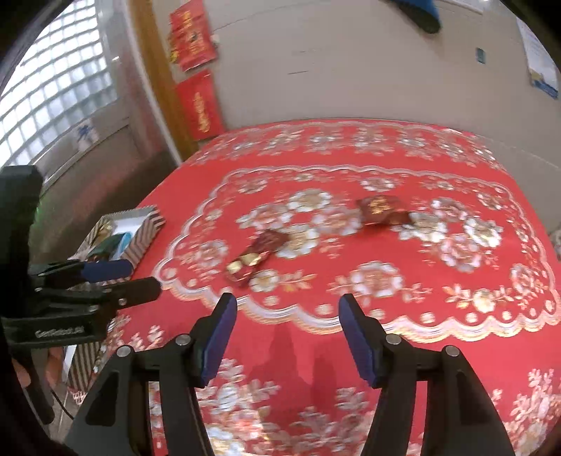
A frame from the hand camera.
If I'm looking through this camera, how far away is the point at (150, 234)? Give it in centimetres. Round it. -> About 30 centimetres.
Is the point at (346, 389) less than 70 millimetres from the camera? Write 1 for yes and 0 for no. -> 0
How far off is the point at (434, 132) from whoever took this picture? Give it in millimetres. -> It's 411 millimetres away.
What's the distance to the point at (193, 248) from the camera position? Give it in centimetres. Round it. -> Roughly 28 centimetres.
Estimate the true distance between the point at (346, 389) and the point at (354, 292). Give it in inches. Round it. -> I'd say 3 inches.
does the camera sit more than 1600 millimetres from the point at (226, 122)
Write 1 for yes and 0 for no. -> 0
